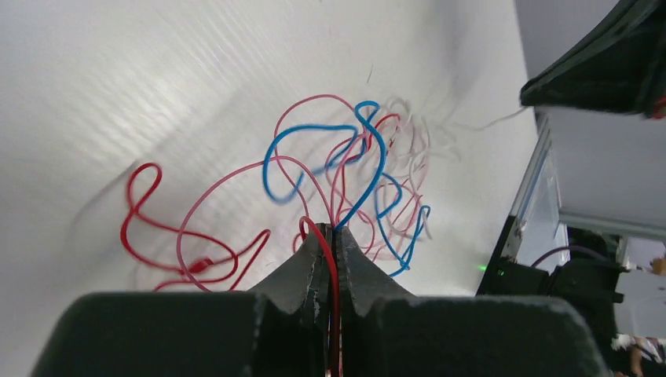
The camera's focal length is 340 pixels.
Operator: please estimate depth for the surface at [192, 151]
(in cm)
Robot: It's roughly 16.7 cm from the lens.
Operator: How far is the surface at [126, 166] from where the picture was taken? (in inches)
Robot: 5.8 in or so.
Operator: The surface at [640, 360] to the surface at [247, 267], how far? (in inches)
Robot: Best guess: 16.0 in.
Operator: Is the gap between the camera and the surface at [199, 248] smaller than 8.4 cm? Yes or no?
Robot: No.
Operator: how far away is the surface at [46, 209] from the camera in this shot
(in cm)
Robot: The surface at [46, 209] sits about 13.0 cm away.
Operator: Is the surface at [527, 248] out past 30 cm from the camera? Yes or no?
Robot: Yes.
